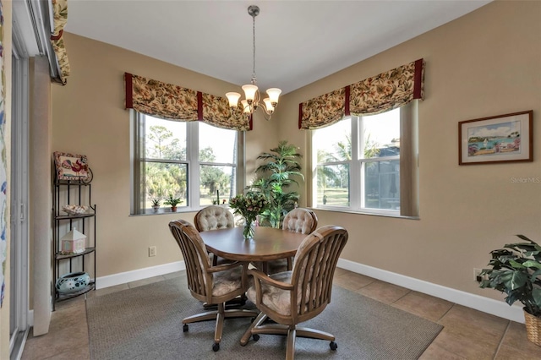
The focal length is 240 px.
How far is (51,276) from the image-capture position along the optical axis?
2.38 m

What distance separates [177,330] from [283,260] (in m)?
1.14

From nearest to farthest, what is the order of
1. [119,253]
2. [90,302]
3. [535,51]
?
[535,51] < [90,302] < [119,253]

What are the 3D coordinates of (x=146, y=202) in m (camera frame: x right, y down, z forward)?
(-1.74, 0.31, 3.38)

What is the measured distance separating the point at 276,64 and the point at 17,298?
12.6 ft

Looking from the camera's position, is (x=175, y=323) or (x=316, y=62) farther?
(x=316, y=62)

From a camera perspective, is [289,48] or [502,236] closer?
[502,236]

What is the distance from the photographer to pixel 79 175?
269 centimetres

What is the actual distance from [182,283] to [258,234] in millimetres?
1350

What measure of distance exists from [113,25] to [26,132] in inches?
58.8

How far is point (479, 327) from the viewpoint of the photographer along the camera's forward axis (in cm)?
212

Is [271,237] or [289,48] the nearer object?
[271,237]

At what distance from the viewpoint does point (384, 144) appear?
3.33m

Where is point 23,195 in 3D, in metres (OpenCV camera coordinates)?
(-2.06, 0.13, 2.01)

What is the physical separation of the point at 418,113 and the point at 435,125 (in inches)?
10.5

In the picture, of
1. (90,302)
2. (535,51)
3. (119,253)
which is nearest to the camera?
(535,51)

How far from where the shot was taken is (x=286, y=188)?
4.65 metres

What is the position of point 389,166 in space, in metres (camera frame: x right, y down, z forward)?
(1.61, -0.19, 3.27)

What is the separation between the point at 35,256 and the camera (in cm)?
203

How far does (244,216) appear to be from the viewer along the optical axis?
234cm

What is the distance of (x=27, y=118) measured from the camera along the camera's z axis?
206 cm

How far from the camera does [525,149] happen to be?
219cm

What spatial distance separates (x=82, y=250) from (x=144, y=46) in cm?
257
